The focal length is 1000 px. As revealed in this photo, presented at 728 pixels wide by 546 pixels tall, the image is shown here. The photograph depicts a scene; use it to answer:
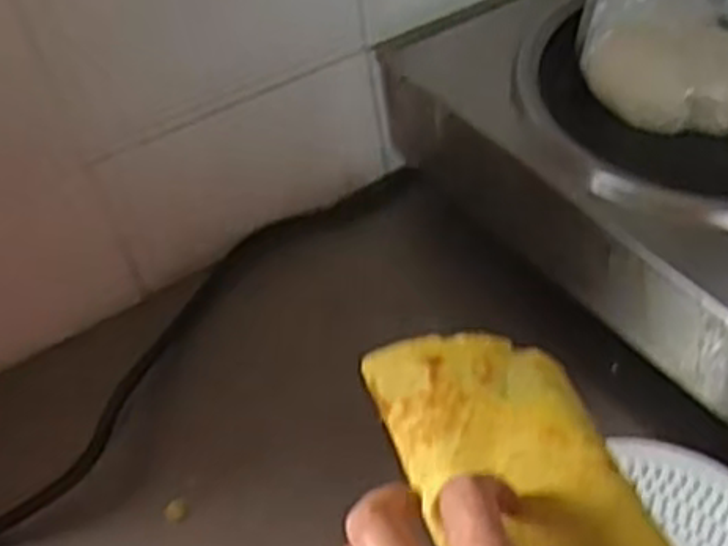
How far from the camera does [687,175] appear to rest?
653mm

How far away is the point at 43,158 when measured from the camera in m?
0.65

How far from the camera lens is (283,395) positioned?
0.67 meters

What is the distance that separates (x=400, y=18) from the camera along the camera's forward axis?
73.1 centimetres

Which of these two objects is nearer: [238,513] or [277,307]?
[238,513]

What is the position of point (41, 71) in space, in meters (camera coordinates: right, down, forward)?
(-0.168, -0.107, 0.623)

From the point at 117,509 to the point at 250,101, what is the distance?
27.2cm

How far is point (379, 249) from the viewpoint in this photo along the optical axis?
73.4 cm

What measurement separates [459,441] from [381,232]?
0.34 meters

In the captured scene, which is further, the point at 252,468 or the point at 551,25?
the point at 551,25

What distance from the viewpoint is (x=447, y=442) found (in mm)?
425

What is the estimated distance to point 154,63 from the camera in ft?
2.17

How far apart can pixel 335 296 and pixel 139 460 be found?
163 mm

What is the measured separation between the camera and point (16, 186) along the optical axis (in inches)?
25.70

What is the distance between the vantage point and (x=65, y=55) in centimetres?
62.8

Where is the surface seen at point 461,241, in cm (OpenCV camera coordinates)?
(7.0, -2.3, 73.0)

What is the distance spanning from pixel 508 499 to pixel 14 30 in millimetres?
377

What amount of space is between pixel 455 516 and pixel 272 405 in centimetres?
33.4

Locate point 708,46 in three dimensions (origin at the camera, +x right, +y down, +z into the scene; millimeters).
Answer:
(212, -143, 611)

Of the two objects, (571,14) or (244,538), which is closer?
(244,538)

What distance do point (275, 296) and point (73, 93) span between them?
17.4 cm
